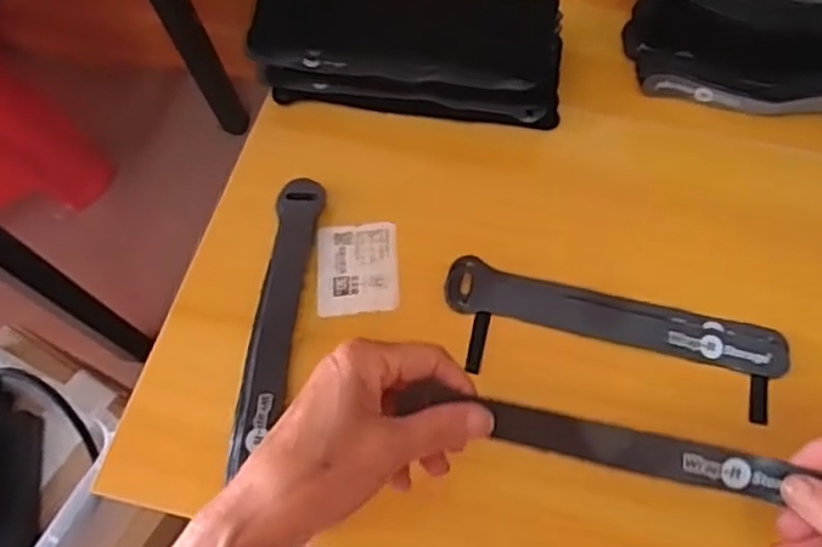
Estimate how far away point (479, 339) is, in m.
0.427
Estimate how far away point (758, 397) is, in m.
0.407
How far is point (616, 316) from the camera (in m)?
0.428
